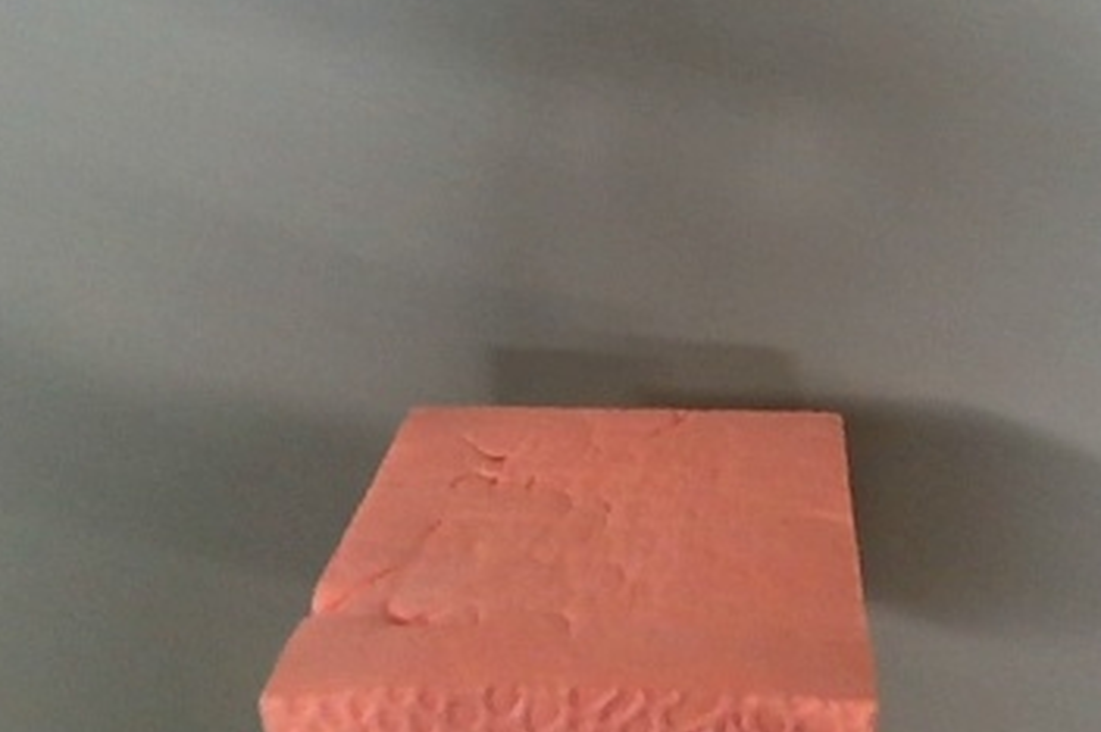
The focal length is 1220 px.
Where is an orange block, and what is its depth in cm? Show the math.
Location: (570, 696)
Edges: (264, 722), (874, 722)
Apparent size = 874 − 264 = 610 px
Actual size ≈ 6.0 cm
Distance from the camera = focal length × actual size / apparent size = 1220 × 6.0 / 610 = 12.0 cm
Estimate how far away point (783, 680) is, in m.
0.12
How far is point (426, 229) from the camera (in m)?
0.20
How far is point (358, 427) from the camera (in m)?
0.21
